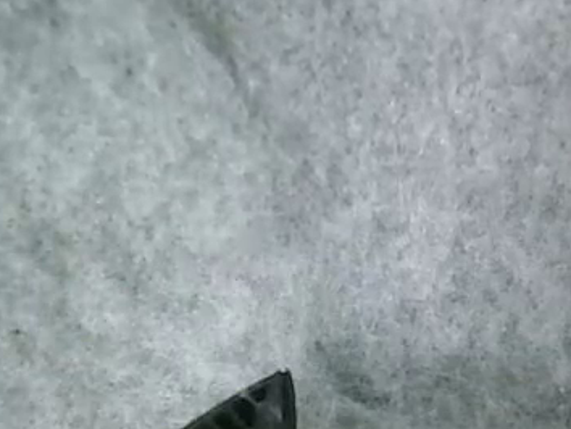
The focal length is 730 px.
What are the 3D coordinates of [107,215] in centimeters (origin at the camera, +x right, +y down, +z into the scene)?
(-3.2, 0.0, 13.5)

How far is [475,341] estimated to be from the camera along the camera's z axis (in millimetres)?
142

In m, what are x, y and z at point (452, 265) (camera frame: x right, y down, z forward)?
(0.033, 0.010, 0.142)

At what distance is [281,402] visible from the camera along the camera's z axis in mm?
117

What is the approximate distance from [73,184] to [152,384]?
0.127 ft

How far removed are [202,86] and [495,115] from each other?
0.057 meters

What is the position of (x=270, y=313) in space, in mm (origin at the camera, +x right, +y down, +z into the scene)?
(-3, 19, 137)

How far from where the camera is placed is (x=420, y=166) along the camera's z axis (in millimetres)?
142

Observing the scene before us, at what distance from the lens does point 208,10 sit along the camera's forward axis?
138 mm

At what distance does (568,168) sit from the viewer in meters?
0.145

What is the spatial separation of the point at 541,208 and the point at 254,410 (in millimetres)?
72

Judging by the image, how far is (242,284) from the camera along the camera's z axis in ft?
0.450

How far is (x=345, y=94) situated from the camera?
0.461 feet

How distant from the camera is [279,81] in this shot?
0.139 metres

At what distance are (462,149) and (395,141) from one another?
0.044 ft

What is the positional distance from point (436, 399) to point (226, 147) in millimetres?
64

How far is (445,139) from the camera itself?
142mm
